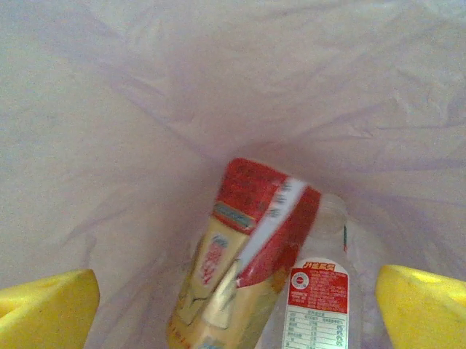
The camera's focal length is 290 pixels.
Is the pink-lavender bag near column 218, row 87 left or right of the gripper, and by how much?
Left: 0.3 inches
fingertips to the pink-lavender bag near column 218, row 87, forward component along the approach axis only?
Approximately 2.6 inches
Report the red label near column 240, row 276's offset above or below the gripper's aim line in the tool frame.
Down: 2.6 inches
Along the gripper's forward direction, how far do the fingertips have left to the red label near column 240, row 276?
Approximately 2.7 inches
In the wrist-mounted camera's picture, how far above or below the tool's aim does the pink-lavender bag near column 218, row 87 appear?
Up: 2.1 inches
